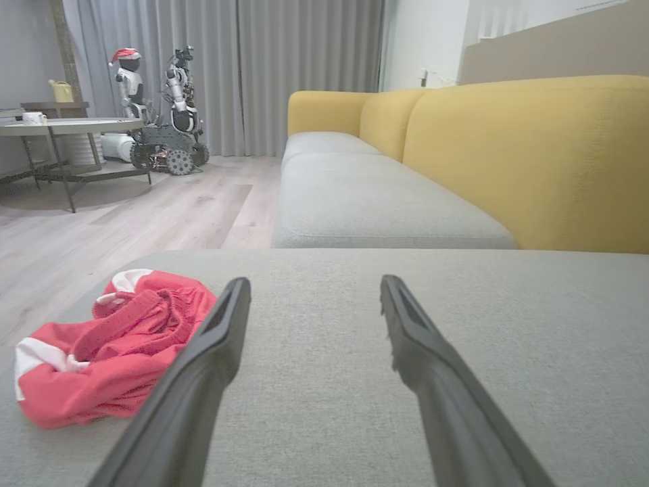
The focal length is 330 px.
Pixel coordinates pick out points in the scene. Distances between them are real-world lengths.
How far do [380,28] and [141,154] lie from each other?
262.6cm

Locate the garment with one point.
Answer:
[110, 352]

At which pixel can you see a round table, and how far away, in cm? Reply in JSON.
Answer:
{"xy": [63, 126], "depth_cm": 163.3}

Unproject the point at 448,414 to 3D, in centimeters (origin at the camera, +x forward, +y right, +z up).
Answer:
(6.2, 2.4, -3.3)

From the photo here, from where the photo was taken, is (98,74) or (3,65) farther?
(98,74)

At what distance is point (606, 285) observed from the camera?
450 mm

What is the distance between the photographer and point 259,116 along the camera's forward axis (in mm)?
3617

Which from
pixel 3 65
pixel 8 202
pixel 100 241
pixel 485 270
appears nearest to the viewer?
pixel 485 270

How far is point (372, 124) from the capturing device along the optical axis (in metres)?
2.378

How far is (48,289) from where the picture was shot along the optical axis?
1063 millimetres

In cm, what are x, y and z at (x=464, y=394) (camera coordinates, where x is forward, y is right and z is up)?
(6.4, 2.7, -3.0)

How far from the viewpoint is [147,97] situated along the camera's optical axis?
3444 mm

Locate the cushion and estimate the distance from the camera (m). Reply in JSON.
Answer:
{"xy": [489, 352], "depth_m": 0.317}

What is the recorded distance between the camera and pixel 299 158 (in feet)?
5.092

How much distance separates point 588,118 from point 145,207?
2008 millimetres

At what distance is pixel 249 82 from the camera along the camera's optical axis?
3486 millimetres

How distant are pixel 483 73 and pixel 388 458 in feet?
6.010

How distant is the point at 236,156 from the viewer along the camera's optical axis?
12.206 feet

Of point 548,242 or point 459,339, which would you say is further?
point 548,242

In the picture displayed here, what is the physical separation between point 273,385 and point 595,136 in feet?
2.508
